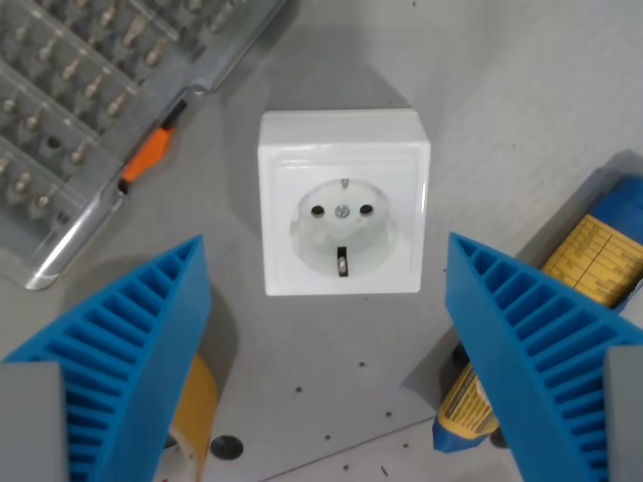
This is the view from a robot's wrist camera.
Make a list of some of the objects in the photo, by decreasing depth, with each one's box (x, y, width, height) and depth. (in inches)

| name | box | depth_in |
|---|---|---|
| yellow tape roll | [154, 354, 64, 128] | 11.0 |
| blue and yellow bottle | [433, 176, 210, 277] | 10.2 |
| white power socket | [258, 109, 172, 186] | 9.2 |

